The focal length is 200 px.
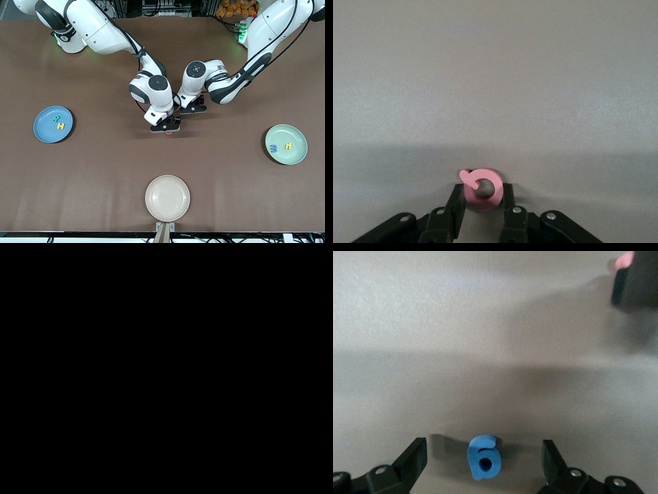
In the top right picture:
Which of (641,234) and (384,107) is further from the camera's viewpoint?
(384,107)

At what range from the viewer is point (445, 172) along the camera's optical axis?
16.7 cm

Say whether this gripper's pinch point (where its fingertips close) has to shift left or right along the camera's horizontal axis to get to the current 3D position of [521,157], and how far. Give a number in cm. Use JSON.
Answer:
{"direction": "right", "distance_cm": 3.1}

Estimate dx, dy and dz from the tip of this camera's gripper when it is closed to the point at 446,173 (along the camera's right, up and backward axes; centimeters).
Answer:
(-3.2, 1.6, -0.3)

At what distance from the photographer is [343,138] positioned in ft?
0.585

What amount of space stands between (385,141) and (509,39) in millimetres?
142

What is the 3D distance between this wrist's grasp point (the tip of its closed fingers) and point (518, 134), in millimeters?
57

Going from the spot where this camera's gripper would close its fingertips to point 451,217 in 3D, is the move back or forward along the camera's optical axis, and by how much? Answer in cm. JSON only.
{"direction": "back", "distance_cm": 4.9}

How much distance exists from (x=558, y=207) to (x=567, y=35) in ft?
0.477

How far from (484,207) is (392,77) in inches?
5.51

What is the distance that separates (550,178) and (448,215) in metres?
0.086

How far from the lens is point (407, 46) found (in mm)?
181

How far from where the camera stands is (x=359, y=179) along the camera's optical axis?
0.569ft

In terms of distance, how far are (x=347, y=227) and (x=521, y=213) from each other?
16.0cm

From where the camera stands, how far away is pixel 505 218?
0.109m

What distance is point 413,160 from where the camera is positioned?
0.559ft

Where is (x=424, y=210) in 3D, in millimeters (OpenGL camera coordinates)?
(-62, -75, -166)

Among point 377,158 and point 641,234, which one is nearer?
point 641,234

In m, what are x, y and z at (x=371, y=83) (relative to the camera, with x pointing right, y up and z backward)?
(-0.116, 0.036, -0.181)

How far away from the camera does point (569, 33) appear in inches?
6.65

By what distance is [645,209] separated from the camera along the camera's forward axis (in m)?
0.151

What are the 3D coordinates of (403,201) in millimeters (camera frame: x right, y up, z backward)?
(-80, -69, -168)

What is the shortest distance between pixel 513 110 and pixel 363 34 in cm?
16.1

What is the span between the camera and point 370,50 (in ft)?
0.603
